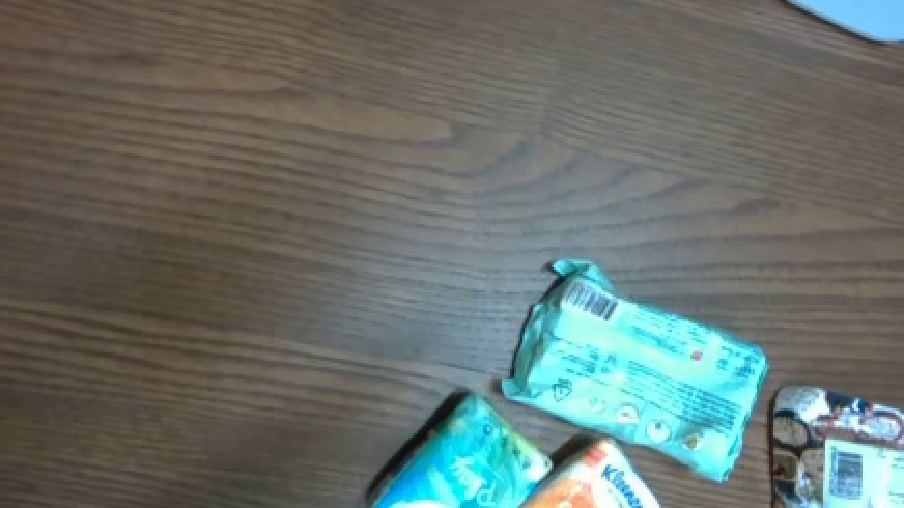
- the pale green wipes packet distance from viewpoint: 0.329 metres.
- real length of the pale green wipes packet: 0.119 metres.
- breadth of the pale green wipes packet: 0.065 metres.
